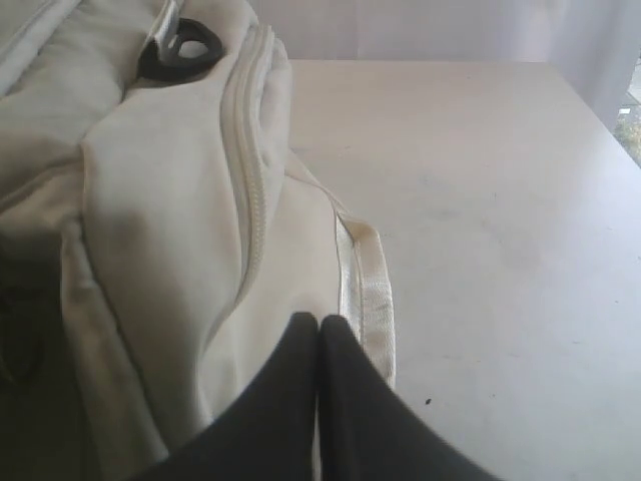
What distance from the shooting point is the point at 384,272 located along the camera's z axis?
0.311m

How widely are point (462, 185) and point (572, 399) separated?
0.209 m

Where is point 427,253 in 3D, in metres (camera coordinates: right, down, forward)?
(0.079, 0.025, 0.364)

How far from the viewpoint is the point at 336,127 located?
52.6 centimetres

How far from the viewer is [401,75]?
645 mm

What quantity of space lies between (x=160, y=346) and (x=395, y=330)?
210 mm

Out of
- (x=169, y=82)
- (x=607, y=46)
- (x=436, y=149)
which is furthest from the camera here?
(x=607, y=46)

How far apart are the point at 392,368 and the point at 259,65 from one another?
0.155 meters

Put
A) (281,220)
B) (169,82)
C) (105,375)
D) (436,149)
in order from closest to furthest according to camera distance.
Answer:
1. (105,375)
2. (169,82)
3. (281,220)
4. (436,149)

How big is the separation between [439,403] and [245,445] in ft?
0.741

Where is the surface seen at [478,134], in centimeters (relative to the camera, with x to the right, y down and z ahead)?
(16.3, -8.7, 51.1)

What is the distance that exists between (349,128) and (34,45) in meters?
0.376

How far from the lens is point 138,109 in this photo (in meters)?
0.146

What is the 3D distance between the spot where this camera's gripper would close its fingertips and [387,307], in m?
0.162

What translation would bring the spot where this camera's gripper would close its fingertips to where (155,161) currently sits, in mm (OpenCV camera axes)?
(-42, -47, 9)

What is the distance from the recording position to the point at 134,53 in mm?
198

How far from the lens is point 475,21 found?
2.280 ft

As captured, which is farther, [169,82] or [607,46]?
[607,46]

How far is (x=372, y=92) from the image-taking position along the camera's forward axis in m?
0.601

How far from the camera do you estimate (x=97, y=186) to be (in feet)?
0.378

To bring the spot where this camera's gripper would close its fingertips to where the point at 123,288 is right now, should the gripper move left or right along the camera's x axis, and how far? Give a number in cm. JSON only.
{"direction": "left", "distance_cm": 4.5}

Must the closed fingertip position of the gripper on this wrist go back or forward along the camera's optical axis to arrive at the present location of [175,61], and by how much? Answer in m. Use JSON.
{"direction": "forward", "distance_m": 0.069}

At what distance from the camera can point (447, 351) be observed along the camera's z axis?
29.4 centimetres

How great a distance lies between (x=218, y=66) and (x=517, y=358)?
0.230 meters

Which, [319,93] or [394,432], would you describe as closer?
[394,432]

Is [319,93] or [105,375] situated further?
[319,93]

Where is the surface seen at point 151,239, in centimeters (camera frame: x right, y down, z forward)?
(-4.0, 0.5, 11.8)
